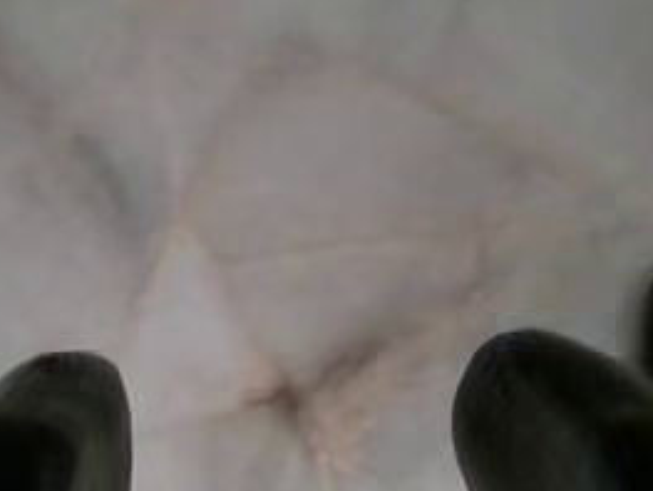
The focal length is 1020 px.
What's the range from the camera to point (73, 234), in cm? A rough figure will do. 70
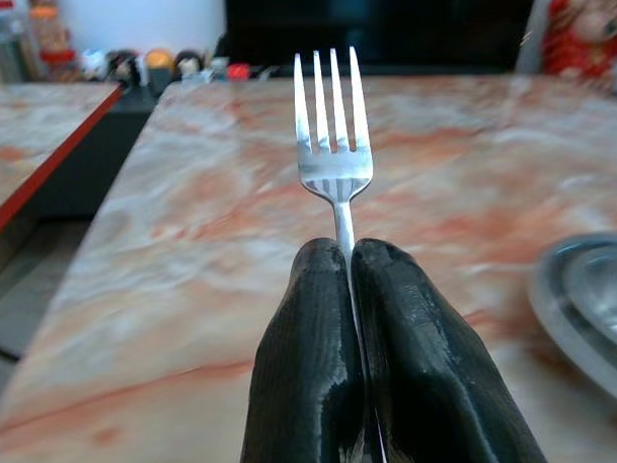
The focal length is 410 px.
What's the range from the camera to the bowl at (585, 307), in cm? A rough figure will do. 24
